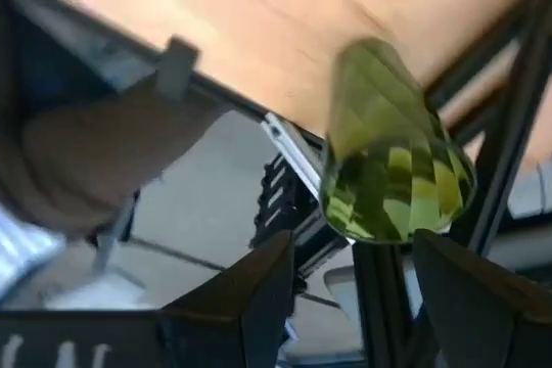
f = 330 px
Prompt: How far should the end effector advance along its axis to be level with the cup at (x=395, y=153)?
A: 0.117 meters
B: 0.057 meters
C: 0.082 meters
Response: C

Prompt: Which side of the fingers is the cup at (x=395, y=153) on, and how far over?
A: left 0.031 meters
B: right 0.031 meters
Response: B

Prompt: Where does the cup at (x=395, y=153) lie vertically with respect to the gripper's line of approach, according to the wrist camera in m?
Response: Up 0.007 meters

